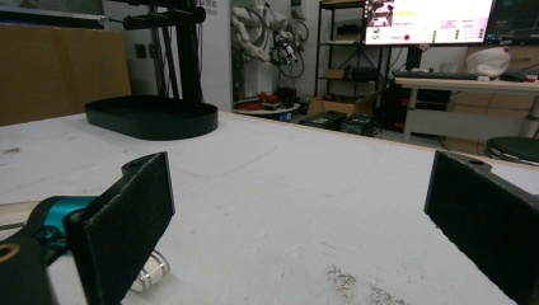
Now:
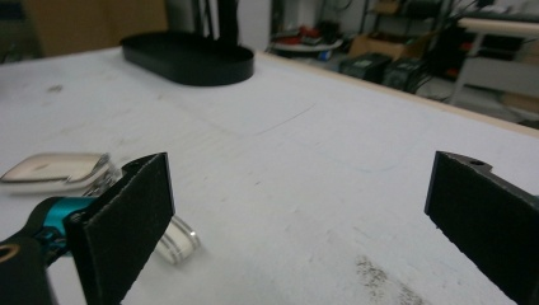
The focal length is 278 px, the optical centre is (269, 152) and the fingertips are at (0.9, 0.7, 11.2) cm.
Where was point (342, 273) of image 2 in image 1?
[314, 283]
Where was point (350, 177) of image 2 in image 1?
[314, 201]
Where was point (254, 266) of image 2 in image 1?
[227, 286]
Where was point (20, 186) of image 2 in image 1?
out of view
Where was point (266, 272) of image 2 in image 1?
[239, 290]
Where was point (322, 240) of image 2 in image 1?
[292, 257]
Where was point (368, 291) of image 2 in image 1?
[339, 295]
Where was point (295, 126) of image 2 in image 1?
[260, 165]
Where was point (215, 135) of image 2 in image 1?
[182, 178]
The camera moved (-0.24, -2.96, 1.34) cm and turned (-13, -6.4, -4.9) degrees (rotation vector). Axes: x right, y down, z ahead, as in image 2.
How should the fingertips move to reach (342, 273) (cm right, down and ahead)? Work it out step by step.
Same point in image 1: (314, 283)
Lens distortion: small
With the camera's turn undone = (314, 283) rotated by (13, 6.4, 4.9) degrees = (334, 219)
Shift in y = 219 - 273 = -54 px
Pixels from centre = 219 - 152 = 67 px
Depth = (focal length * move down - pixels from centre * move ahead) / shift = (278 * (-2.96) - 67 * 1.34) / (-54) = (-822.88 - 89.78) / (-54) = -912.66 / (-54) = 16.9 cm
Right of the camera: about 4.5 cm
Down from the camera: about 7.5 cm
Offset = (right, down, depth) - fingertips = (4.5, 7.5, 16.9) - (0.9, 0.7, 11.2) = (3.6, 6.8, 5.7) cm
If I closed now, would that point be between the fingertips? no
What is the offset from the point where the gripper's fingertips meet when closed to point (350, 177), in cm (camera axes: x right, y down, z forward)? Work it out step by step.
Same point in image 1: (314, 201)
Lens distortion: small
With the camera's turn undone = (314, 201) rotated by (13, 6.4, 4.9) degrees = (344, 143)
Shift in y = 143 - 177 = -34 px
Pixels from centre = 143 - 152 = -9 px
Depth = (focal length * move down - pixels from centre * move ahead) / shift = (278 * (-2.96) - (-9) * 1.34) / (-34) = (-822.88 - (-12.06)) / (-34) = -810.82 / (-34) = 23.8 cm
Right of the camera = (x - centre x) * depth / focal length = (350 - 269) * 23.8 / 278 = 6.9 cm
Down from the camera = (y - centre y) * depth / focal length = (177 - 152) * 23.8 / 278 = 2.1 cm
Offset = (right, down, depth) - fingertips = (6.9, 2.1, 23.8) - (0.9, 0.7, 11.2) = (6.0, 1.4, 12.6) cm
If I closed now, would that point be between the fingertips? no
